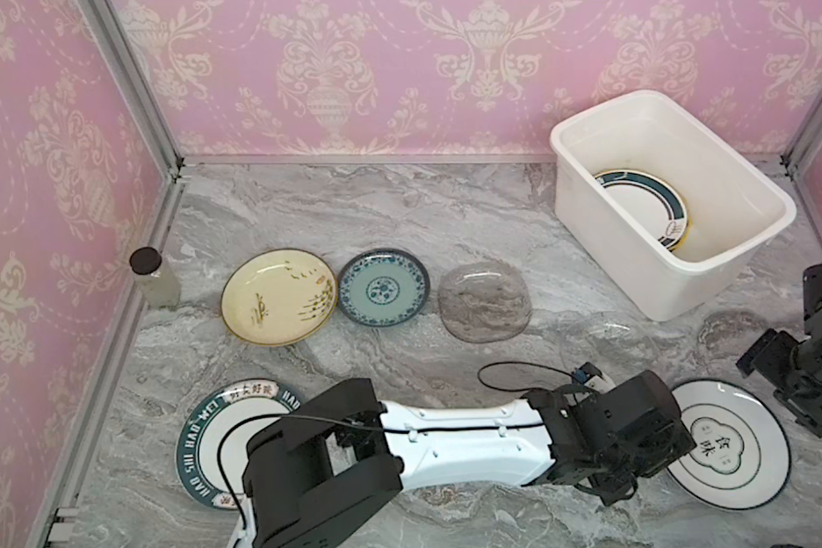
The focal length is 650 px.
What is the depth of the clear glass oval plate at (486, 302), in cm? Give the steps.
Actual span ≈ 15.3 cm
Opposite edges: (438, 302), (534, 302)
Span in the image = 534 - 438 = 96 px
Depth = focal length × actual span / span in the image = 650 × 15.3 / 96 = 103.6 cm
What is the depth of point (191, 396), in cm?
93.6
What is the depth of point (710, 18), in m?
1.046
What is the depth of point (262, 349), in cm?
99.2
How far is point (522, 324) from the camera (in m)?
1.001
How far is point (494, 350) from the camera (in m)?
0.984
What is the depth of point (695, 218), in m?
1.130
